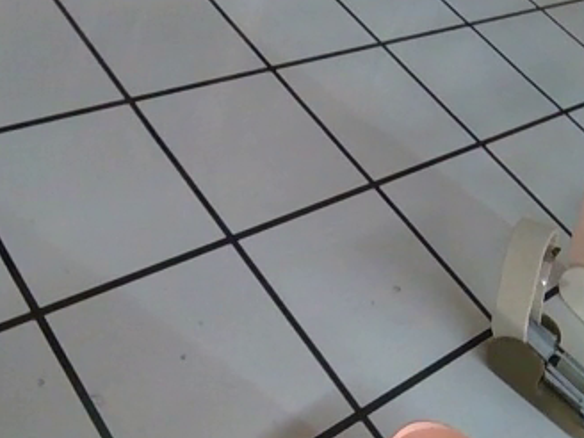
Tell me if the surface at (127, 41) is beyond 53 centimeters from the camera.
no

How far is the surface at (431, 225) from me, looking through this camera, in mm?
approximately 394 millimeters

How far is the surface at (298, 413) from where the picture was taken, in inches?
approximately 11.4 inches

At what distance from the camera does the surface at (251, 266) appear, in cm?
approximately 33.1 centimeters

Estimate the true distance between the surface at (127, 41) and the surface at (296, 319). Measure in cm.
approximately 19.5 centimeters

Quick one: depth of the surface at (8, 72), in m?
approximately 0.355 meters

